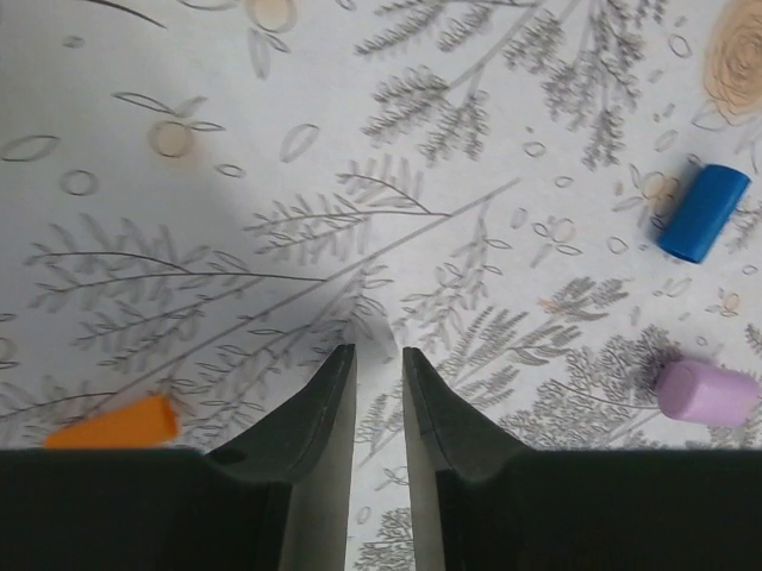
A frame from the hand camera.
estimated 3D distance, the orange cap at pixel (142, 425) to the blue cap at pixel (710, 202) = 18.4 cm.
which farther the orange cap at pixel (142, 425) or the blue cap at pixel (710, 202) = The blue cap.
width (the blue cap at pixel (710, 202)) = 1.5 cm.
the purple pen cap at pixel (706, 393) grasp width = 2.2 cm.
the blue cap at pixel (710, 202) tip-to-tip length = 3.2 cm.
